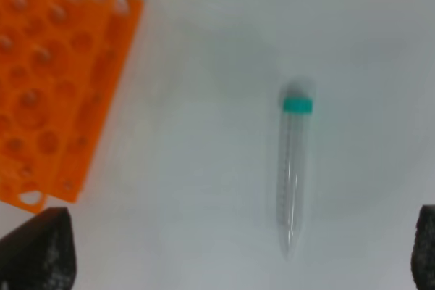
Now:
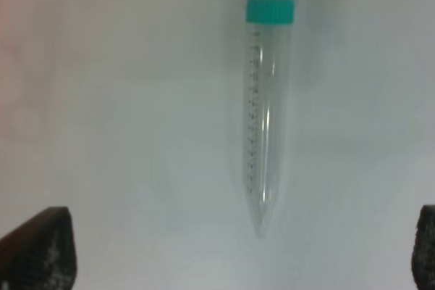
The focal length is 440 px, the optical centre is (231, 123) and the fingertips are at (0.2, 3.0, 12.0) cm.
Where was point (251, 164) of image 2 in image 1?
[283, 204]
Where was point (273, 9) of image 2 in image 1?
[300, 104]
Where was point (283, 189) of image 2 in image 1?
[305, 223]
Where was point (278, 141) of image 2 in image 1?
[302, 187]
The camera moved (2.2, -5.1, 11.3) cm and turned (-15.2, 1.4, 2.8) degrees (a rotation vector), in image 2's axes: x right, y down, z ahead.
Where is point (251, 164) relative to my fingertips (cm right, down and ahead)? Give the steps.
In image 1: (283, 204)
Lens distortion: small
With the camera's turn undone = (283, 204) rotated by (15.2, -1.4, -2.8) degrees = (272, 84)
Disparity in y = 84 - 164 = -80 px
Pixels from centre = 84 - 123 = -39 px
Depth = (focal length × move down - pixels from centre × move ahead) / disparity = (440 × (-5.1) - (-39) × 11.3) / (-80) = (-2244 - (-440.7)) / (-80) = -1803.3 / (-80) = 22.5 cm
Right of the camera = (x - centre x) × depth / focal length = (251 - 231) × 22.5 / 440 = 1.0 cm
Down from the camera = (y - centre y) × depth / focal length = (164 - 123) × 22.5 / 440 = 2.1 cm
Offset = (right, down, depth) - fingertips = (1.0, 2.1, 22.5) - (0.2, 3.0, 12.0) = (0.8, -0.9, 10.5) cm
Between the fingers? no
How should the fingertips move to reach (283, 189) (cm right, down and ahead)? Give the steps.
In image 1: (305, 223)
Lens distortion: small
With the camera's turn undone = (305, 223) rotated by (15.2, -1.4, -2.8) degrees = (294, 101)
Disparity in y = 101 - 189 = -88 px
Pixels from centre = 101 - 123 = -22 px
Depth = (focal length × move down - pixels from centre × move ahead) / disparity = (440 × (-5.1) - (-22) × 11.3) / (-88) = (-2244 - (-248.6)) / (-88) = -1995.4 / (-88) = 22.7 cm
Right of the camera = (x - centre x) × depth / focal length = (283 - 231) × 22.7 / 440 = 2.7 cm
Down from the camera = (y - centre y) × depth / focal length = (189 - 123) × 22.7 / 440 = 3.4 cm
Offset = (right, down, depth) - fingertips = (2.7, 3.4, 22.7) - (0.2, 3.0, 12.0) = (2.5, 0.4, 10.7) cm
Between the fingers? no
